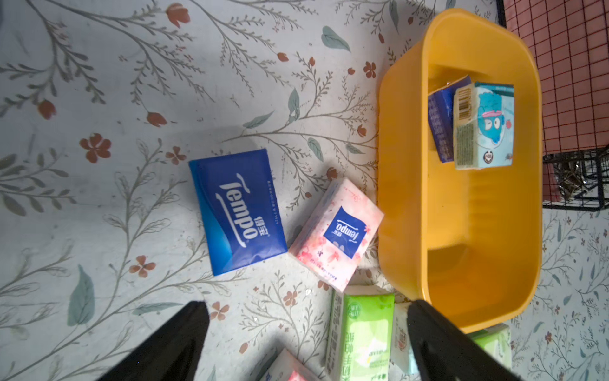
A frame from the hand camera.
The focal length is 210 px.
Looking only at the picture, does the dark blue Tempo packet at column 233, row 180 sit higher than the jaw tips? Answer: yes
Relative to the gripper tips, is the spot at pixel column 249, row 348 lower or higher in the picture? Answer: lower
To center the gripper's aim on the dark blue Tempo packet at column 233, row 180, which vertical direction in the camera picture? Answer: up
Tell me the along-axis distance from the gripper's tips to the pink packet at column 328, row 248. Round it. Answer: 0.07 metres
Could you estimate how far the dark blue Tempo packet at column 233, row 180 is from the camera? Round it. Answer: 0.14 metres
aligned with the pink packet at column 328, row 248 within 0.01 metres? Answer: no
